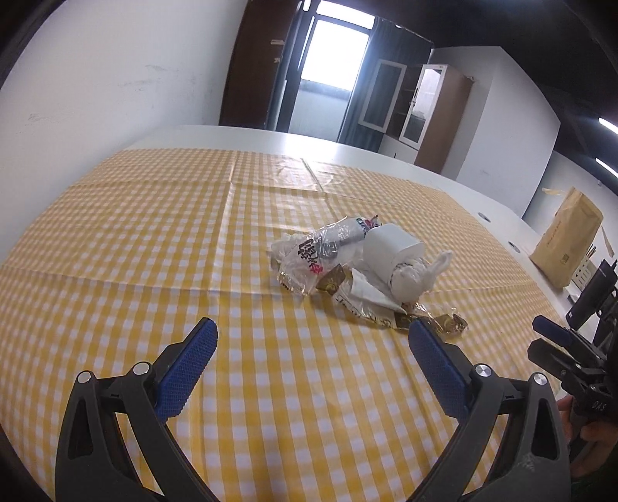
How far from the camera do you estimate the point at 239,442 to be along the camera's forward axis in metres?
0.12

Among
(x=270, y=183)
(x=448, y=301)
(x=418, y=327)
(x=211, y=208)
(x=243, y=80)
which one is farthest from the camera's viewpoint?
(x=243, y=80)

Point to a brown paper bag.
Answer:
(567, 243)

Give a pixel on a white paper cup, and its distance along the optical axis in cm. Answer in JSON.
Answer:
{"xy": [389, 250], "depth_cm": 26.3}

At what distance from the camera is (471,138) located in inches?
70.97

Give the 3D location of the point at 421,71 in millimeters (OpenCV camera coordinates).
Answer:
(1259, -2131, 1892)

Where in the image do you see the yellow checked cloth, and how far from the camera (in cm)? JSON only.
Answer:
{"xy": [155, 239], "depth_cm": 25.4}

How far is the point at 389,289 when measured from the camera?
25.8 cm

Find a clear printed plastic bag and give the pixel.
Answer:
(314, 253)

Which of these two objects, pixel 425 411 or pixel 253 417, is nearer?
pixel 253 417

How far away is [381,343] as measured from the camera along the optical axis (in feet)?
0.73

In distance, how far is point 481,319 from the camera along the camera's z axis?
11.14 inches

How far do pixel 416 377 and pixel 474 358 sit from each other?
0.338ft

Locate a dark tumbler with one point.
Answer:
[591, 292]

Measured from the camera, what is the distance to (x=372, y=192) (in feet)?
1.85

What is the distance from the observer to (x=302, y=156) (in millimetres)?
663

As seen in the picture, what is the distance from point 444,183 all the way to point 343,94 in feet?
9.12

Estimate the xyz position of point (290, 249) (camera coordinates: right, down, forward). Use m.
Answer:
(-0.025, -0.008, 0.271)

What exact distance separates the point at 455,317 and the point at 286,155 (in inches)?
23.66

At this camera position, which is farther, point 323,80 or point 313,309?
point 323,80

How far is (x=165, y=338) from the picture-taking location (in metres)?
0.17

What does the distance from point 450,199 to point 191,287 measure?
2.935 ft

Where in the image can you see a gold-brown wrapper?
(432, 321)
